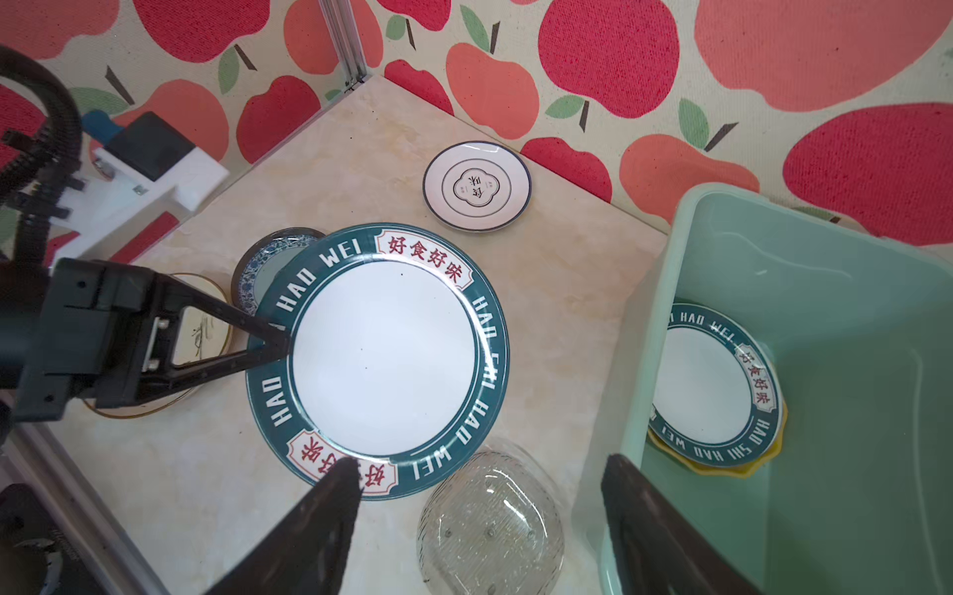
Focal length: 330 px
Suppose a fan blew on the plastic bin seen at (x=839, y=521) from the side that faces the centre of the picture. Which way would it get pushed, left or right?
right
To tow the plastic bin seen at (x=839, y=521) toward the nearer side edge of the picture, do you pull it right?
yes
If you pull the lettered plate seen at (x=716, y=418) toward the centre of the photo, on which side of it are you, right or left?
left
